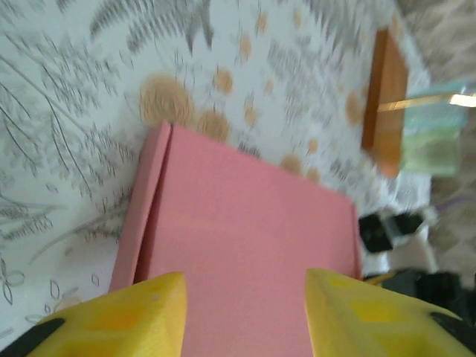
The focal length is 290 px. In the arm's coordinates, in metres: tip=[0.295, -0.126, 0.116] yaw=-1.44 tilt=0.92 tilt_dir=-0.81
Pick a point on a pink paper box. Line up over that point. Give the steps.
Pink paper box: pixel (217, 215)
Spot straight below the gripper: (128, 249)
Gap right in the image: about 0.056 m
Gap up in the image: about 0.015 m
Image right, in the arm's axes = (cos(yaw), sin(yaw)) = (cos(-1.44), sin(-1.44)) = (0.130, -0.991)
Image up, in the arm's axes = (-sin(yaw), cos(yaw)) = (0.991, 0.130)
Move = gap right * image right + gap up * image up = 0.056 * (0.130, -0.991) + 0.015 * (0.991, 0.130) = (0.022, -0.054) m
Goal = tip + move = (0.295, -0.126) + (0.022, -0.054) = (0.317, -0.180) m
Length of the move = sqrt(0.022^2 + (-0.054)^2) = 0.058 m
Lined up before the move (within 0.02 m)? 0.058 >= 0.02, so no
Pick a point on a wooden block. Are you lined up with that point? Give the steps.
Wooden block: pixel (382, 135)
Spot straight below the gripper: (128, 249)
Gap right in the image: about 0.386 m
Gap up in the image: about 0.107 m
Image right, in the arm's axes = (cos(yaw), sin(yaw)) = (cos(-1.44), sin(-1.44)) = (0.130, -0.991)
Image up, in the arm's axes = (-sin(yaw), cos(yaw)) = (0.991, 0.130)
Move = gap right * image right + gap up * image up = 0.386 * (0.130, -0.991) + 0.107 * (0.991, 0.130) = (0.156, -0.369) m
Goal = tip + move = (0.295, -0.126) + (0.156, -0.369) = (0.451, -0.495) m
Length of the move = sqrt(0.156^2 + (-0.369)^2) = 0.401 m
Lined up (within 0.02 m)? 0.401 >= 0.02, so no
